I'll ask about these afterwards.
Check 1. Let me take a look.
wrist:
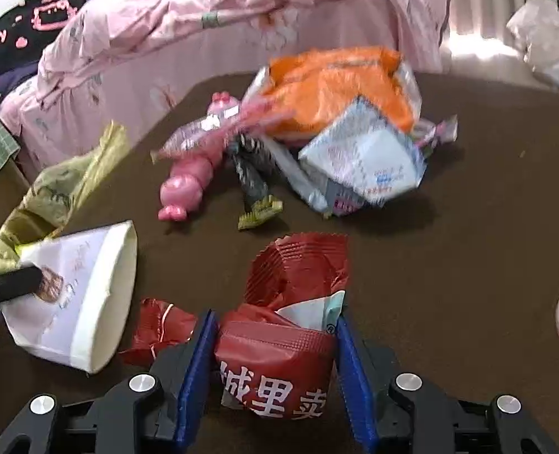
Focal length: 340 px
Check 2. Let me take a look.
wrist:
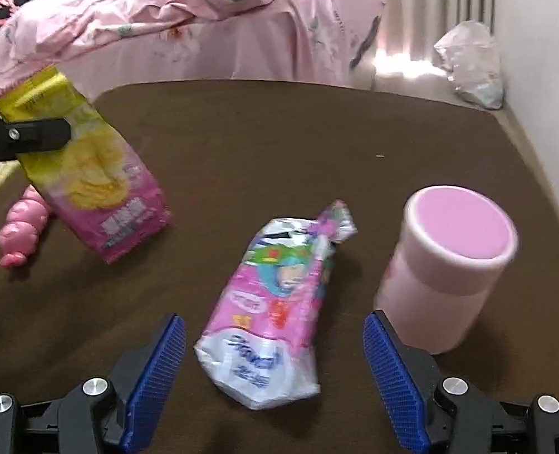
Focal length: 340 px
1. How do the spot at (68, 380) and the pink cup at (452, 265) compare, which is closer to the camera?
the pink cup at (452, 265)
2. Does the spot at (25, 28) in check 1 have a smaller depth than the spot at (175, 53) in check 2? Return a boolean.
false
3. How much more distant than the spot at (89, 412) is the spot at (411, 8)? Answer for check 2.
approximately 162.7cm
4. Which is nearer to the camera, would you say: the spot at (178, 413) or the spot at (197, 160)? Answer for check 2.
the spot at (178, 413)
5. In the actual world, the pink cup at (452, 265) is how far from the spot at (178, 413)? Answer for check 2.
approximately 12.9cm
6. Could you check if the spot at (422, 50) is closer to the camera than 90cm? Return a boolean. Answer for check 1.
true
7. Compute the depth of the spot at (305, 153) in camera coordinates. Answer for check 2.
approximately 28.6cm
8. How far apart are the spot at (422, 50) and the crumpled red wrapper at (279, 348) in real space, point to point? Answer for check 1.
approximately 54.4cm
